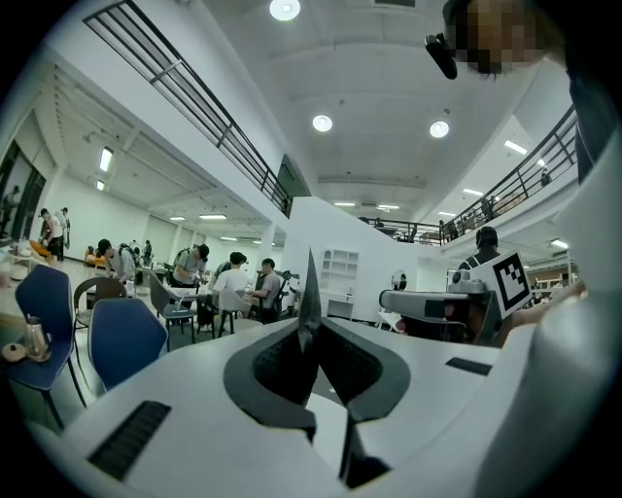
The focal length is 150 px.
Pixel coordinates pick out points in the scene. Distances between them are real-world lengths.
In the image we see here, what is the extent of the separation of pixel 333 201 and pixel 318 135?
526.8 cm

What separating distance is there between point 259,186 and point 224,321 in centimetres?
367.7

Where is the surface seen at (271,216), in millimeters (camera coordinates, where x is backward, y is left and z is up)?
(-4241, 1173, 919)

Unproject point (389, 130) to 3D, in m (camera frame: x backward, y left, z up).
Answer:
(-4.328, -2.977, 4.438)

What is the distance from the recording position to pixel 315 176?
773.6cm

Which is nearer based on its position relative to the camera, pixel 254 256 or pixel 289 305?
pixel 289 305

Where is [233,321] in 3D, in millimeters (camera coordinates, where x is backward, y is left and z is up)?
(-1581, 955, -921)

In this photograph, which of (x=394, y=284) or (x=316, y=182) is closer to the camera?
(x=394, y=284)

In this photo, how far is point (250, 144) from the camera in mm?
3047

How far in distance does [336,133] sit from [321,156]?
1443mm

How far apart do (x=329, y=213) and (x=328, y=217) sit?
16.8 centimetres

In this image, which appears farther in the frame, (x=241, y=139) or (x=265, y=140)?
(x=265, y=140)

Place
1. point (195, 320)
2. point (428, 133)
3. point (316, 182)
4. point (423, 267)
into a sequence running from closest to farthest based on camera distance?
point (195, 320) < point (428, 133) < point (423, 267) < point (316, 182)

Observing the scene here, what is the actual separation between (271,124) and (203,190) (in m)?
2.954

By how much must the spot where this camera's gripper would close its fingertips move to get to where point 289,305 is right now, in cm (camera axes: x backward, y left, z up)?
(-372.2, 60.6, -155.7)

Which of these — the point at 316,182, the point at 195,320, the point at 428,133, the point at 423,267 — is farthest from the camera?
the point at 316,182

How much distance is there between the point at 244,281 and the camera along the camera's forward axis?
2082 mm

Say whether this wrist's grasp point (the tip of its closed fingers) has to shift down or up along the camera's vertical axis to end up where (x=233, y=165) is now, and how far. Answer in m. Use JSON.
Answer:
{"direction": "up", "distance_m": 1.698}

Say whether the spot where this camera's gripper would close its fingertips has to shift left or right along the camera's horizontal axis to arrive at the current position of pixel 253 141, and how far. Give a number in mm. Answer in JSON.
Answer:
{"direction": "left", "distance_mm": 1601}

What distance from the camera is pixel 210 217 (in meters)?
4.462

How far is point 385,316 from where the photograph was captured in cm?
157.6

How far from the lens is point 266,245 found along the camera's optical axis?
415.5 centimetres

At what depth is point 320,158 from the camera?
640.6 cm

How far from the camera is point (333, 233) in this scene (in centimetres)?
482.9

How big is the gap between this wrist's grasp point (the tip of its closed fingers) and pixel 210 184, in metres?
4.000

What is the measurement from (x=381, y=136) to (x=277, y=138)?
13.146 ft

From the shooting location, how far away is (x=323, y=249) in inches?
187.02
